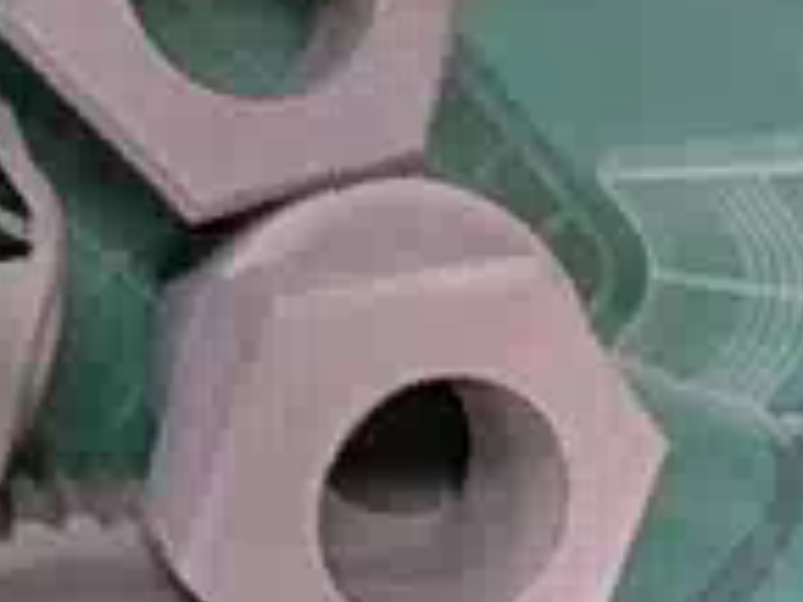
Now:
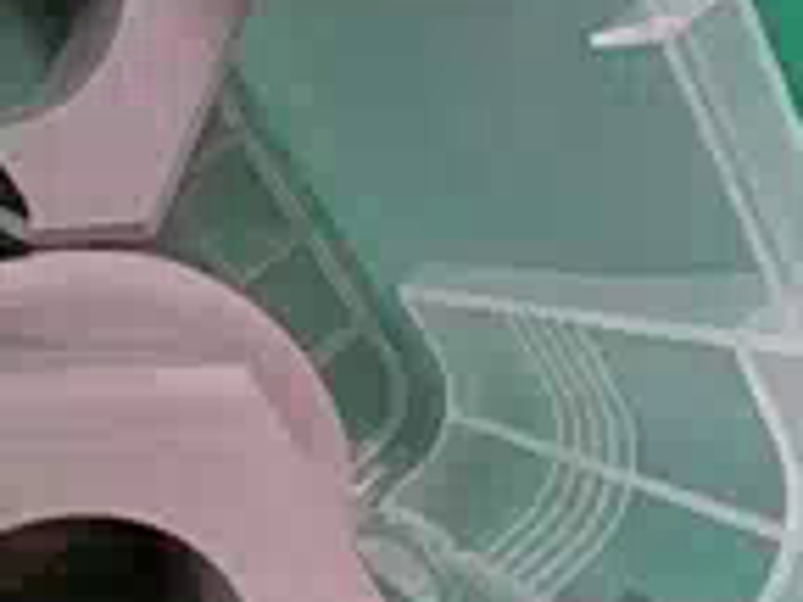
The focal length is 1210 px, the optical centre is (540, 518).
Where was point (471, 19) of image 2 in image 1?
out of view
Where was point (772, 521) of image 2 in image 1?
out of view
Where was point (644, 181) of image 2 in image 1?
[802, 47]
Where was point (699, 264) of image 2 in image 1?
out of view
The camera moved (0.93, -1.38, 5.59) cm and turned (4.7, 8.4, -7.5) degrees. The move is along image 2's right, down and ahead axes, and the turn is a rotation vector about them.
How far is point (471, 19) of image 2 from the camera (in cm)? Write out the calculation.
In image 1: out of view, so can't triangulate
Depth by eye ≈ 17.2 cm
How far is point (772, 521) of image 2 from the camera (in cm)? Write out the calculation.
In image 1: out of view, so can't triangulate
Depth by eye ≈ 19.8 cm
